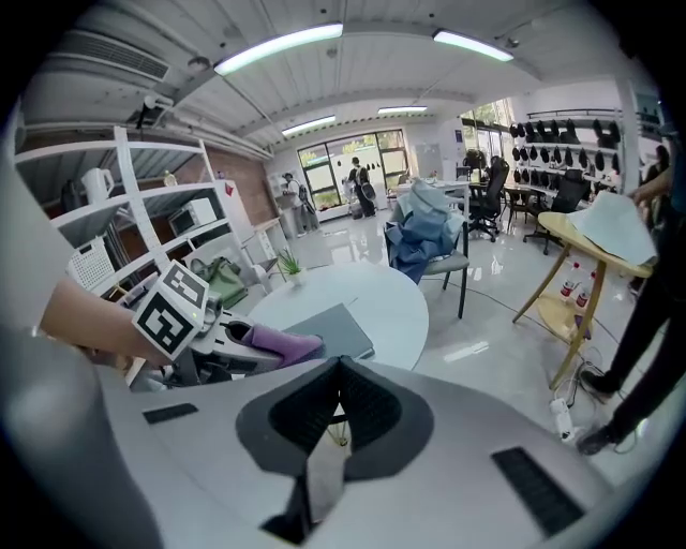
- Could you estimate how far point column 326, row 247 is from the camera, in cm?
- About 300.4 centimeters from the camera.
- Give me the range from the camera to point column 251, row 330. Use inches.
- Looks like 8.2 inches.
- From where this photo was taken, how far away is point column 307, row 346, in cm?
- Estimated at 24.1 centimeters.
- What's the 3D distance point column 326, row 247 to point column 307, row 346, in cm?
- Best guess: 286.3 centimeters.
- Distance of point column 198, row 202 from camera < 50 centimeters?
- Nope.
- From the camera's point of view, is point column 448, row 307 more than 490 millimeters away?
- Yep.
